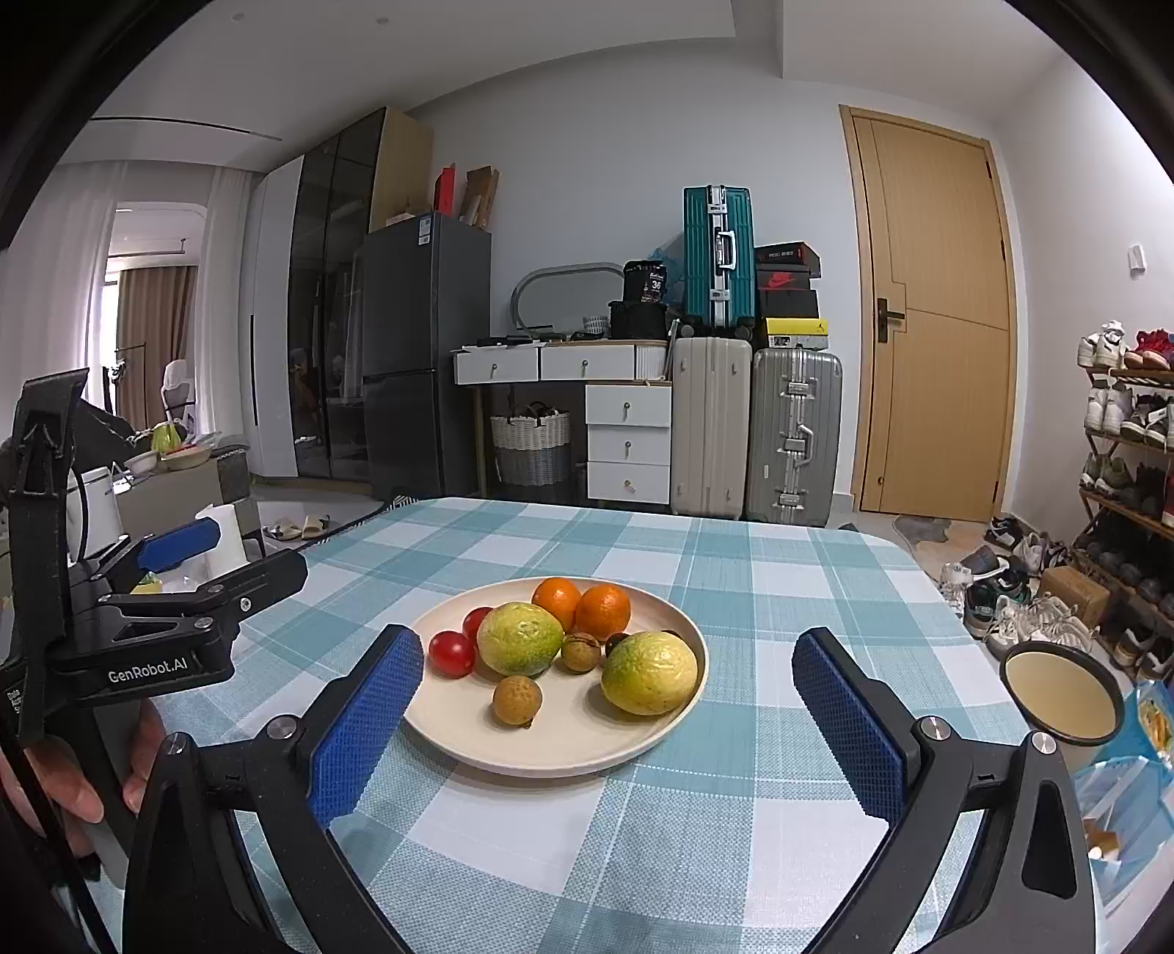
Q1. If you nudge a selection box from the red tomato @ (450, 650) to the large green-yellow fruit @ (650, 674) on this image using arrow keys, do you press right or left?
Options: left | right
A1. right

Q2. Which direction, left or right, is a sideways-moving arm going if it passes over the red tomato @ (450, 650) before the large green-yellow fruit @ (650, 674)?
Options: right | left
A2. right

